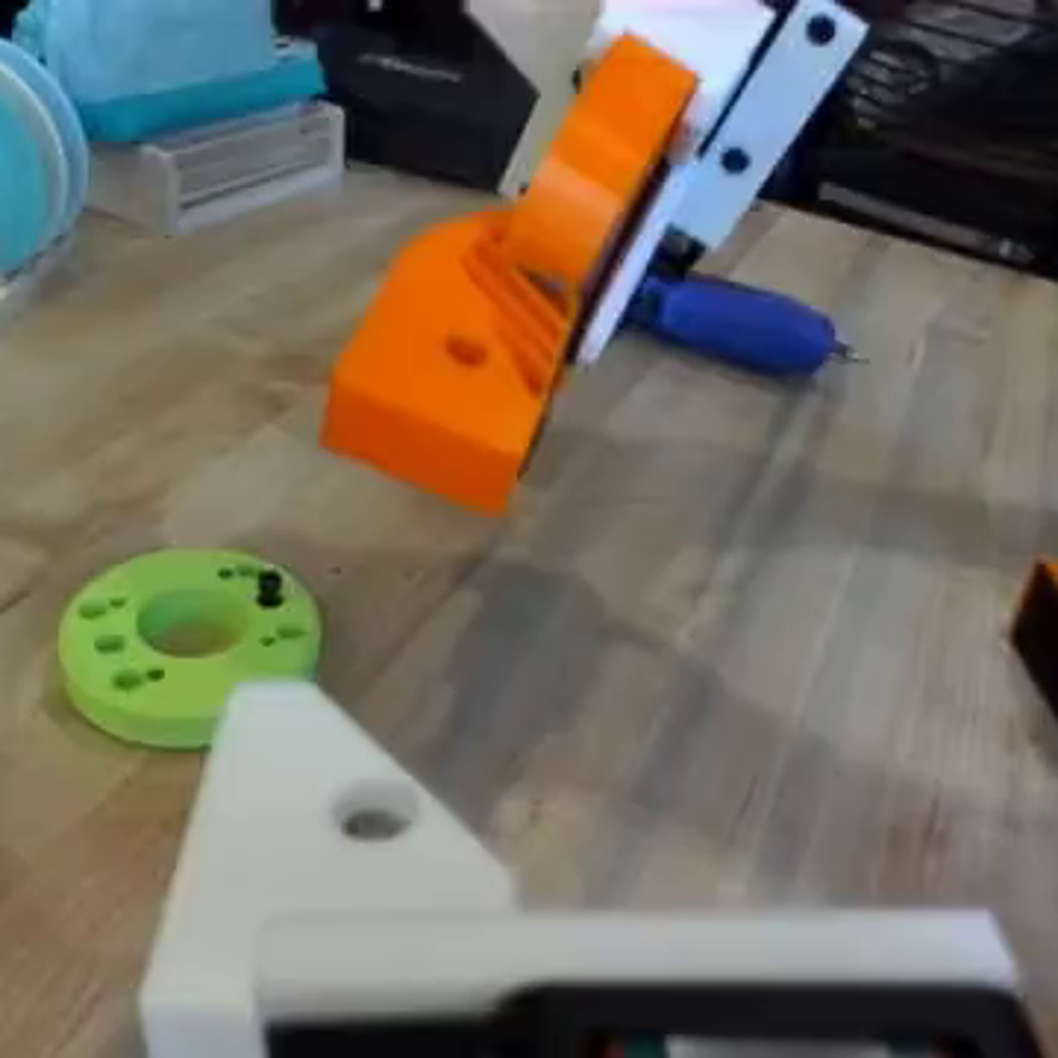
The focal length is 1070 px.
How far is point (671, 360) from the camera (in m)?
0.665
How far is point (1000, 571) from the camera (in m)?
0.526
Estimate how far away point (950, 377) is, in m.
0.702
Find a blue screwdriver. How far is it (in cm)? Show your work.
Pixel: (742, 324)
Edge pixels: (731, 362), (755, 289)
Apparent size = sqrt((755 - 731)^2 + (362 - 289)^2) = 77 px
Real size ≈ 4.6 cm
Depth = focal length * real size / apparent size = 1070 * 4.6 / 77 = 63.9 cm
